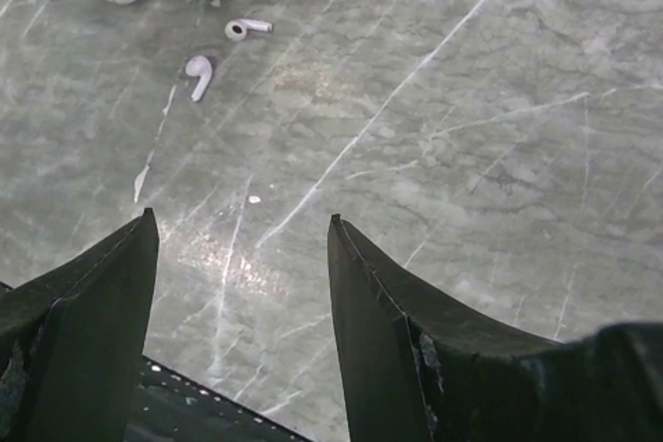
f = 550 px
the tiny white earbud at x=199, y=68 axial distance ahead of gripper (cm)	21.2
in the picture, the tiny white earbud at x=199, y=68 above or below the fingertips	above
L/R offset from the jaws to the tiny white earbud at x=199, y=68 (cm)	3.9 to the left
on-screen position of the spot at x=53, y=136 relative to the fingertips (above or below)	above
